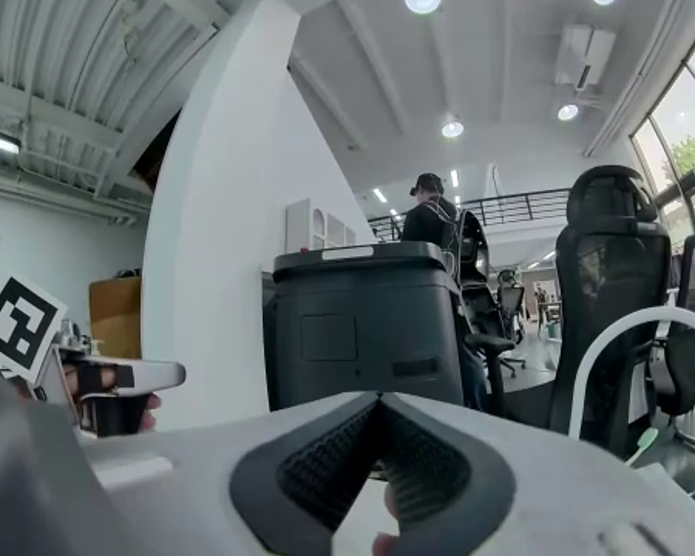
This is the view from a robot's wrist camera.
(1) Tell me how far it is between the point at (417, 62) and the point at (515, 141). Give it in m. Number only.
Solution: 3.00
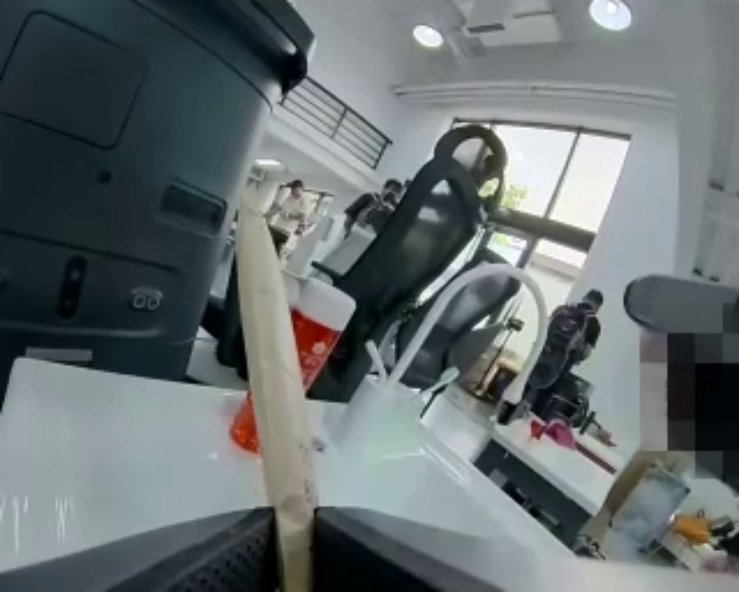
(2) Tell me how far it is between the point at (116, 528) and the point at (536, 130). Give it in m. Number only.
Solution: 6.94
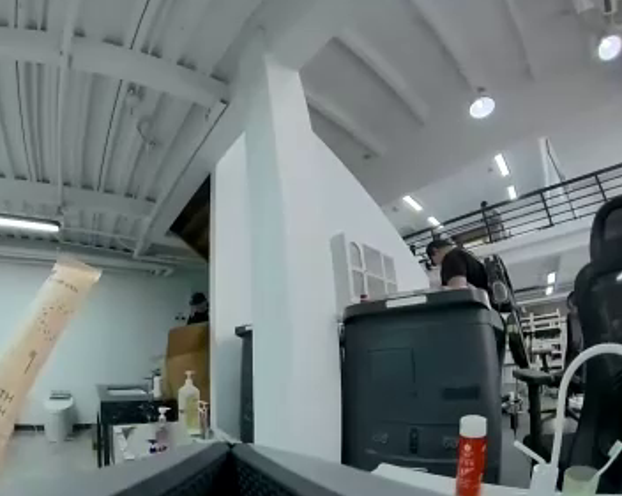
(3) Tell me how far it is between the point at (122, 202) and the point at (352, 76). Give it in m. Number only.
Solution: 4.54
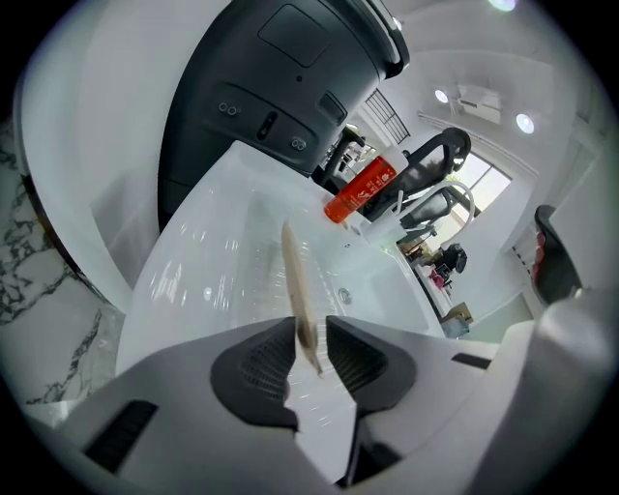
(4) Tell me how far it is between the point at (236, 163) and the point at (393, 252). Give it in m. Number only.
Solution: 0.60
